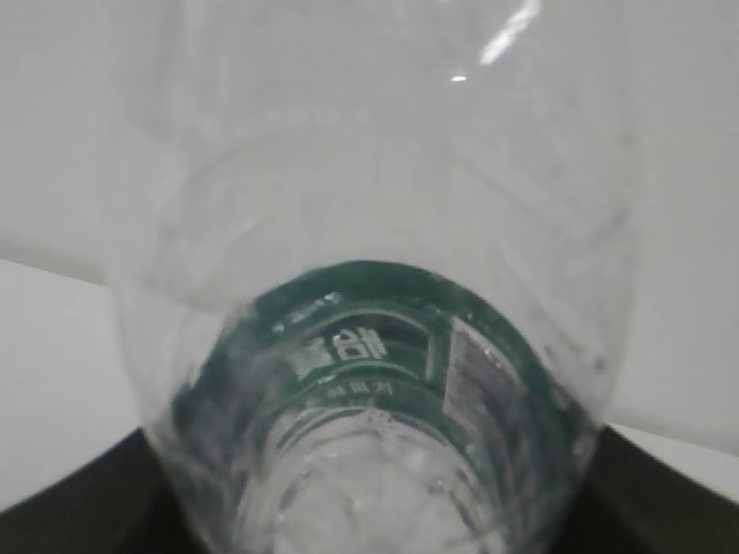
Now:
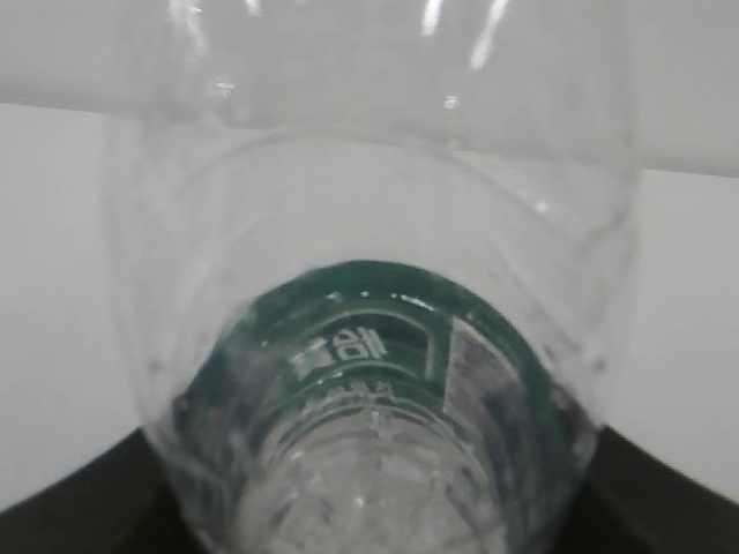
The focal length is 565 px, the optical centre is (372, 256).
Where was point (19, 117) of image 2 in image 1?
[30, 291]
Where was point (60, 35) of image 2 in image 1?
[87, 224]
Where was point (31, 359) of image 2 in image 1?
out of view
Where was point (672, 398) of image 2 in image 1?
out of view
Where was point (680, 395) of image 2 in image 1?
out of view
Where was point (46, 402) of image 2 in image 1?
out of view
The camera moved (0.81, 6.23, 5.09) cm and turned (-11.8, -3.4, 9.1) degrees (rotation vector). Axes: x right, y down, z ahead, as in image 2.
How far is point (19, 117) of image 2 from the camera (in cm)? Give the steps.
In image 1: (30, 291)
Lens distortion: small
Corrected for the turn = (30, 291) rotated by (11.8, 3.4, -9.1) degrees = (75, 225)
Shift in y = 225 − 117 = 108 px
Pixels from centre = 225 − 256 = -31 px
Depth = (focal length × move down − pixels from centre × move ahead) ÷ shift = (565 × 6.23 − (-31) × 5.09) ÷ 108 = (3519.95 − (-157.79)) ÷ 108 = 3677.74 ÷ 108 = 34.1 cm
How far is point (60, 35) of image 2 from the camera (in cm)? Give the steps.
In image 1: (87, 224)
Lens distortion: small
Corrected for the turn = (87, 224) rotated by (11.8, 3.4, -9.1) degrees = (111, 151)
Shift in y = 151 − 35 = 116 px
Pixels from centre = 151 − 256 = -105 px
Depth = (focal length × move down − pixels from centre × move ahead) ÷ shift = (565 × 6.23 − (-105) × 5.09) ÷ 116 = (3519.95 − (-534.45)) ÷ 116 = 4054.4 ÷ 116 = 35.0 cm
